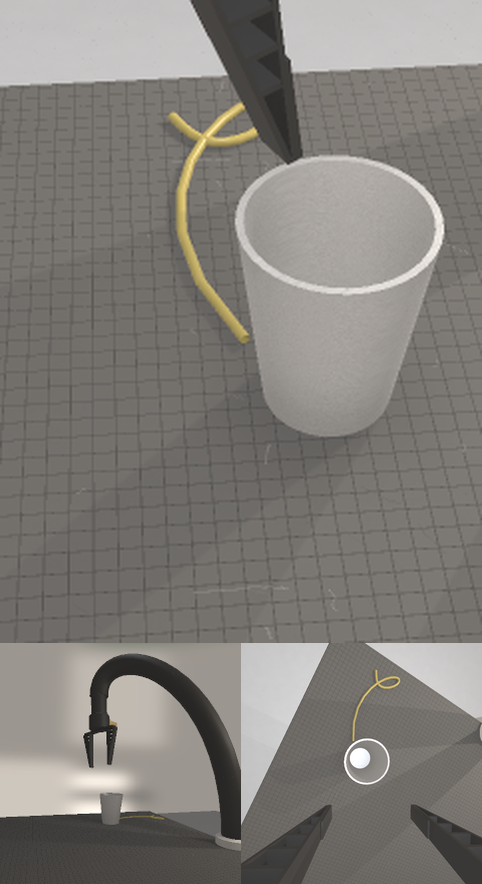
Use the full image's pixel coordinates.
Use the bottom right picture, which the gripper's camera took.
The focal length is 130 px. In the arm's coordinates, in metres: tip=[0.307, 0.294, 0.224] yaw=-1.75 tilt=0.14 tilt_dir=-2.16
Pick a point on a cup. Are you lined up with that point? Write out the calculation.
Cup: pixel (366, 761)
Spot straight below the gripper: (354, 775)
Offset right in the picture ~ 0.028 m
Offset up in the picture ~ 0.034 m
Picture right, in the arm's axes = (cos(yaw), sin(yaw)) = (cos(-1.75), sin(-1.75)) = (-0.178, -0.984)
Picture up, in the arm's axes = (-sin(yaw), cos(yaw)) = (0.984, -0.178)
Move = offset right * picture right + offset up * picture up = 0.028 * (-0.178, -0.984) + 0.034 * (0.984, -0.178) = (0.028, -0.034) m
Goal = tip + move = (0.307, 0.294) + (0.028, -0.034) = (0.335, 0.260) m
Length of the move = sqrt(0.028**2 + (-0.034)**2) = 0.044 m
Lined up (within 0.02 m)? 0.044 >= 0.02, so no
